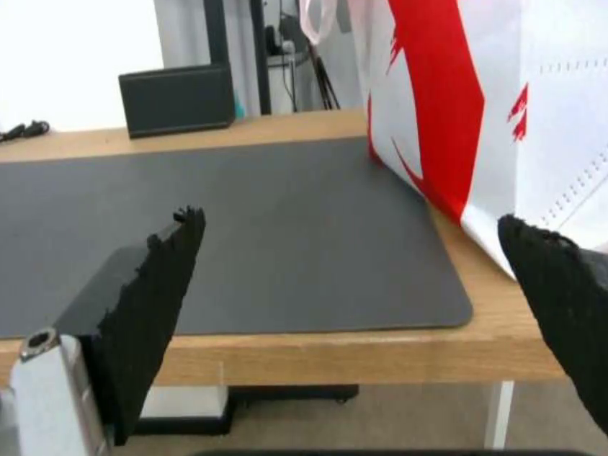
### Give the depth of the bag at column 587, row 106 relative to the camera. Report lengths in cm. Tell me briefly.
I'd estimate 19.6 centimeters.

### the depth at the black box at column 178, row 99 in cm? Tell me briefly.
Roughly 71.1 centimeters from the viewpoint.

### Please compare the spot at pixel column 142, row 129 and the spot at pixel column 595, row 16 and say which is nearer to the camera. Tell me briefly.
The spot at pixel column 595, row 16 is nearer.

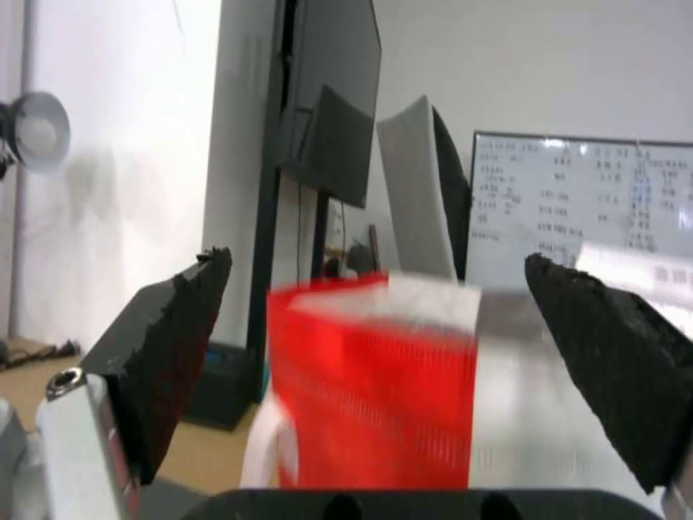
### Give the depth of the spot at pixel column 601, row 145 relative to the camera. Report lengths in cm. Tell me briefly.
I'd estimate 233.8 centimeters.

### the depth at the spot at pixel column 542, row 144 in cm? Tell me briefly.
Roughly 241.7 centimeters from the viewpoint.

### Please compare the spot at pixel column 650, row 90 and the spot at pixel column 60, row 308 and say which is nearer to the camera. Tell me briefly.
The spot at pixel column 60, row 308 is nearer.

